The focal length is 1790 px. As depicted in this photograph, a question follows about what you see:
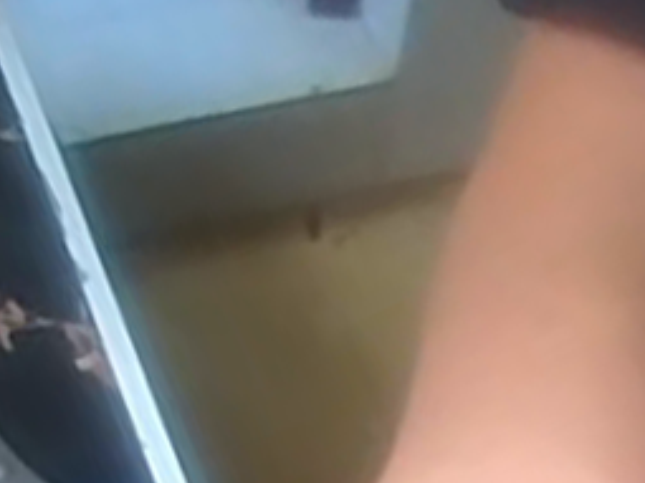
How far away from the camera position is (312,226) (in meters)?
2.026

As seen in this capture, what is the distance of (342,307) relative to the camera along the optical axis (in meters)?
2.053

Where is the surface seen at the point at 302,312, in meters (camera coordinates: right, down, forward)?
(-0.023, 0.080, 2.031)

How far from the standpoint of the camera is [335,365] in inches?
80.62

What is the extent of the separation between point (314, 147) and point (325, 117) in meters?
0.036

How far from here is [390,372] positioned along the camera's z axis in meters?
2.067

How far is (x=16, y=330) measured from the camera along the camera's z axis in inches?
29.98

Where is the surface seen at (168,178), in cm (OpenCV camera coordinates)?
(-16.6, -6.9, 194.3)

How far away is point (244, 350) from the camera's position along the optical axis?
6.561ft

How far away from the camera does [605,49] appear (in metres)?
0.351

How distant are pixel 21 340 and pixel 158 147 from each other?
118.3 centimetres

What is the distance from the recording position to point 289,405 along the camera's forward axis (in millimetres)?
2027

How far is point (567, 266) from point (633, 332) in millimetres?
30

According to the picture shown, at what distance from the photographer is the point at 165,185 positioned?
1942mm

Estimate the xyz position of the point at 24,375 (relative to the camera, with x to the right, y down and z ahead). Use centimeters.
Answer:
(-12.6, 5.7, 75.1)
